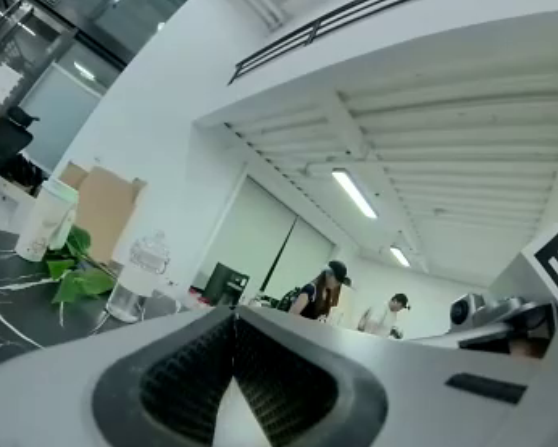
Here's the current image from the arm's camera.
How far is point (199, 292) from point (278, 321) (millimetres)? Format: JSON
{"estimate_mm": 3786}
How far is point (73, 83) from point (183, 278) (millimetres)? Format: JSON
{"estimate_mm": 3125}
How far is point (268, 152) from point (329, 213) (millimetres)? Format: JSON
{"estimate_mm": 2090}
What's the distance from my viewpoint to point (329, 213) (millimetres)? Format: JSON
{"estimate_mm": 5196}
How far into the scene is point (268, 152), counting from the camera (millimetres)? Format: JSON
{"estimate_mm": 3781}
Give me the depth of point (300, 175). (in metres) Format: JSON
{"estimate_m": 4.077}
